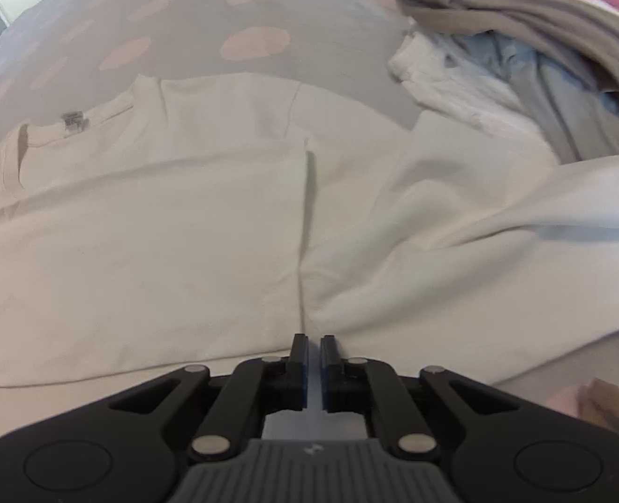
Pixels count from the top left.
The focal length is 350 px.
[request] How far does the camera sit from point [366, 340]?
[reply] 17.4 cm.
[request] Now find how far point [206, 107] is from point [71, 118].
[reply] 16.7 cm.
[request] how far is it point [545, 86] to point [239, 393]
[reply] 26.0 cm.
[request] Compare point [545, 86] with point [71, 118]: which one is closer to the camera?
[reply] Point [545, 86].
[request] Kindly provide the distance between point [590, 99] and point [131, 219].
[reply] 34.0 cm.
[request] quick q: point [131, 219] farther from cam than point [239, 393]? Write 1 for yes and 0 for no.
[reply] 1
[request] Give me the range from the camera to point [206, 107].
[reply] 26.3 cm.
